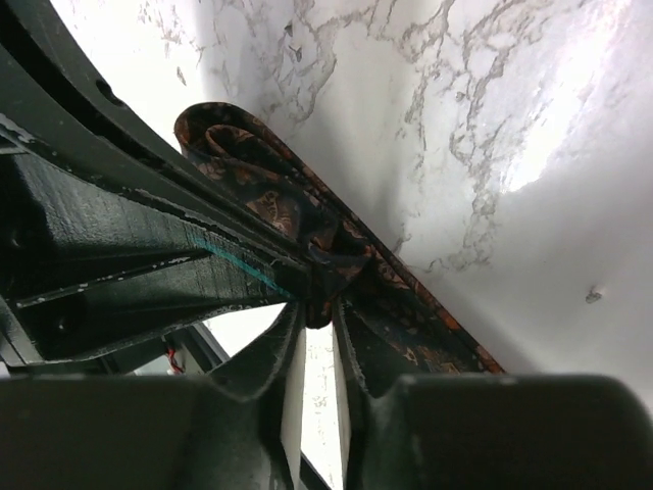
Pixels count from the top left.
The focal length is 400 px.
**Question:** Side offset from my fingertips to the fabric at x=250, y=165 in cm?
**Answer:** Approximately 2.5 cm left.

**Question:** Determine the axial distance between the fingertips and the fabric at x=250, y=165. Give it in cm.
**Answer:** Roughly 3.8 cm.

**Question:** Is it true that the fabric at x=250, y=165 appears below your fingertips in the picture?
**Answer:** No.

